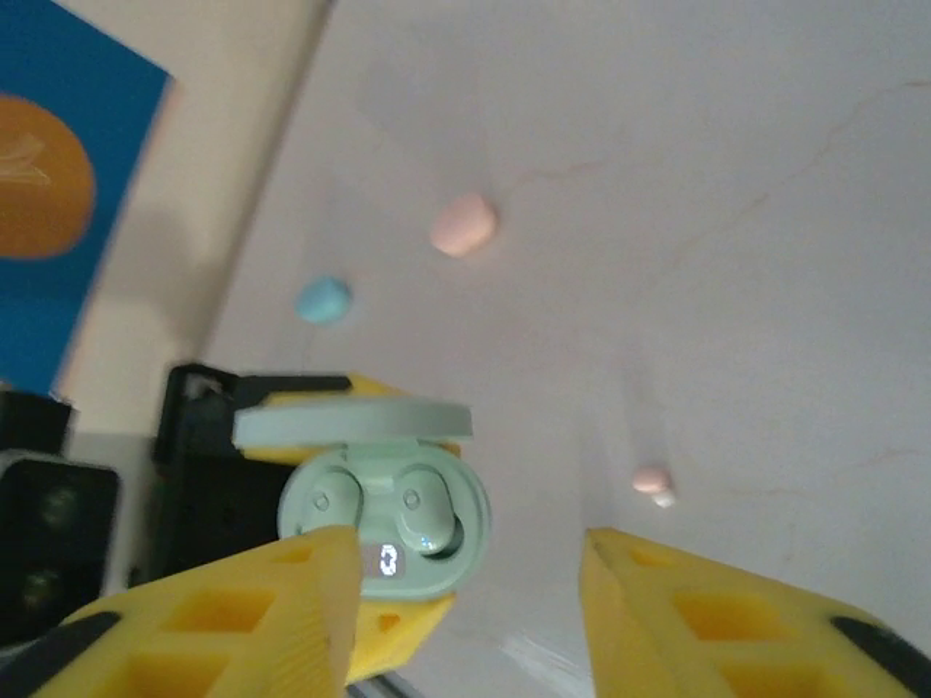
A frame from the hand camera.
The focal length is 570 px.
Prompt: From the loose pink earbud at (649, 480), which vertical direction in the image leads to the pink case at (466, 224)? Say up or down.
Response: up

Prompt: Does a 11 cm forward stroke of the gripper carry the fingertips past the loose pink earbud at (649, 480)? Return a boolean.
Response: false

Prompt: Does pushing the gripper 20 cm ahead make its fingertips overshoot the pink case at (466, 224)? Return a boolean.
Response: false

Prompt: Say left or right: where is the gripper relative to the loose pink earbud at (649, 480) in the picture?
Response: left

Prompt: Which way across the photo must the pink case at (466, 224) be dragged so that it reaches the loose pink earbud at (649, 480)? Answer right or left.
Response: right

